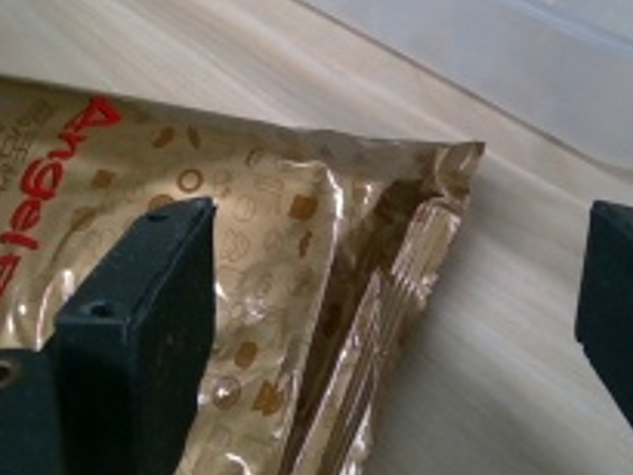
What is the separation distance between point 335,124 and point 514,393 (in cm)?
8.2

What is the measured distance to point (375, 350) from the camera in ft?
0.368

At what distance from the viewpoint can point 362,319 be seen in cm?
11.2

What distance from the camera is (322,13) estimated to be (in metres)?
0.197

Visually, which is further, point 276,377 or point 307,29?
point 307,29

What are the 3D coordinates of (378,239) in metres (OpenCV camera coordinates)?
(0.011, 0.000, 0.120)

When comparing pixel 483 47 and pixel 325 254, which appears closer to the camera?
pixel 325 254

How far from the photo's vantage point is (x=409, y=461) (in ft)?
0.456

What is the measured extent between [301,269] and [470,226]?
5.7 centimetres

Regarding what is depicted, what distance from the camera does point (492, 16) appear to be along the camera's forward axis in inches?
5.02

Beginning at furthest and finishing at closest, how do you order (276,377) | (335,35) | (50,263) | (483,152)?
(335,35)
(483,152)
(50,263)
(276,377)

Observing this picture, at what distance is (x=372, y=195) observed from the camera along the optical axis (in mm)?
123

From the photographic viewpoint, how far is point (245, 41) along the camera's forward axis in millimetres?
199

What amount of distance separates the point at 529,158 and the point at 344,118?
49mm

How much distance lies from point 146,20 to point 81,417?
0.174 meters

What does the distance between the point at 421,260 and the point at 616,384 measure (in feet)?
0.135

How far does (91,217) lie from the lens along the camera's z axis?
14.0 cm

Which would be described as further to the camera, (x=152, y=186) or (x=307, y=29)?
(x=307, y=29)

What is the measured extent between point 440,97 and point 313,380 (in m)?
0.097

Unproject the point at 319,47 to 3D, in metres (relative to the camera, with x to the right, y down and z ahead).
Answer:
(0.001, -0.055, 0.192)

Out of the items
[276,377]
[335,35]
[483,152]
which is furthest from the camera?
[335,35]

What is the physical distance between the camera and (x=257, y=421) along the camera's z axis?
0.340 feet

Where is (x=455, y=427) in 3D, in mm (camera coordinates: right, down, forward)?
(29, 39, 140)
